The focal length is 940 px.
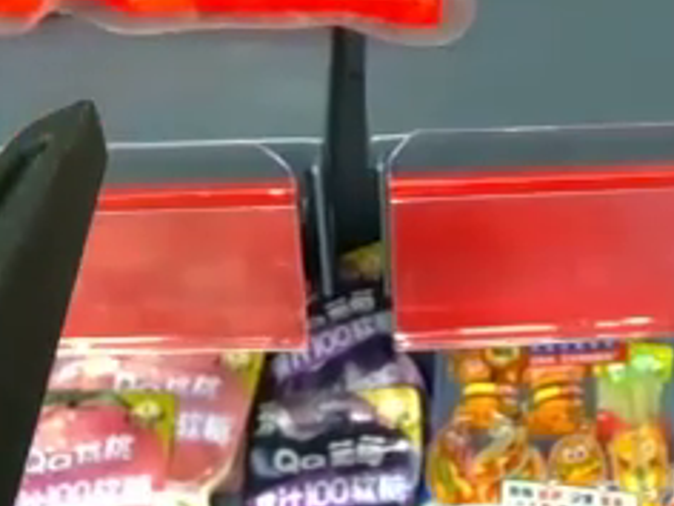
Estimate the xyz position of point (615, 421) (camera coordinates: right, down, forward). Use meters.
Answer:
(0.160, 0.096, 0.537)

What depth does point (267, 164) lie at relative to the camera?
198 mm

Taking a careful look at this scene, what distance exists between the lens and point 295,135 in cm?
19.9

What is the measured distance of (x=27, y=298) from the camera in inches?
3.98

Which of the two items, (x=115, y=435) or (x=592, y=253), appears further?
(x=115, y=435)

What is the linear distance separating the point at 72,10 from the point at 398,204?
0.319 feet

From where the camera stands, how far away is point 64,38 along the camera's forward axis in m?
0.226

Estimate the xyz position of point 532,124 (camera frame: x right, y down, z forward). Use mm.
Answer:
(41, -27, 195)

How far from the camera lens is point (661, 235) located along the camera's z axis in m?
0.194

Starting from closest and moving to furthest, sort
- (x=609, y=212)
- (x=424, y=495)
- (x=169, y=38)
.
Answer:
(x=609, y=212)
(x=169, y=38)
(x=424, y=495)

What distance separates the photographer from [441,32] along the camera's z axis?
216mm

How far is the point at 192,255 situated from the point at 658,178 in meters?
0.099

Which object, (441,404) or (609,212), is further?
(441,404)

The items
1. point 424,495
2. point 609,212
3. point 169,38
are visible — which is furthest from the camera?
point 424,495

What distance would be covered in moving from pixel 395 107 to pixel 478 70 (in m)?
0.022

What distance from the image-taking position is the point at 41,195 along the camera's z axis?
0.348ft

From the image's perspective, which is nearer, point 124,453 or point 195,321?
point 195,321

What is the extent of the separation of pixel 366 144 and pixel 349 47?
0.099 feet

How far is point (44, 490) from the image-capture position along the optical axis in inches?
22.21

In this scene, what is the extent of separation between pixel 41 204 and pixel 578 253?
124 millimetres

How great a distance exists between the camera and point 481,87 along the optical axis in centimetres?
20.3

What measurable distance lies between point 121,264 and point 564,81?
0.104 metres

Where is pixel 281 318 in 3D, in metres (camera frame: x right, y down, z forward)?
(-0.012, 0.014, 0.208)
